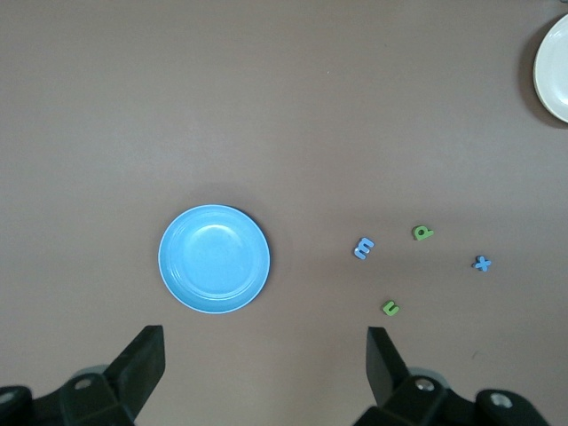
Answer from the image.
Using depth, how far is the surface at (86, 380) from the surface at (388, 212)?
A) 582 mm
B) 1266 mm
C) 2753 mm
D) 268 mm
A

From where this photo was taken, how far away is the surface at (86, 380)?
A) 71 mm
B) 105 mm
B

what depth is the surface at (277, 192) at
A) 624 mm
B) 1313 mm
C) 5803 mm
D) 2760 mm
A

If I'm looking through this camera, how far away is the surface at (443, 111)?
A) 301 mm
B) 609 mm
B

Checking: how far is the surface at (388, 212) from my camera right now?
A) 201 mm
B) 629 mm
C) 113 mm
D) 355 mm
B

